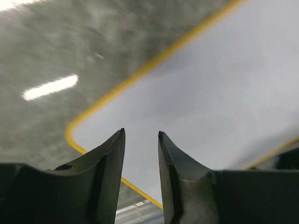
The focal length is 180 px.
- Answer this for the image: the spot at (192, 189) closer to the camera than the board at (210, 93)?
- yes
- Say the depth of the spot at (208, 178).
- 3.9 centimeters
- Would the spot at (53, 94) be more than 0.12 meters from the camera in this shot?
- yes
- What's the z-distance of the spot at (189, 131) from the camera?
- 26.8 centimeters
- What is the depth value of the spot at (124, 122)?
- 23.4 centimeters
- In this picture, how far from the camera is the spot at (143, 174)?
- 29.3 centimeters
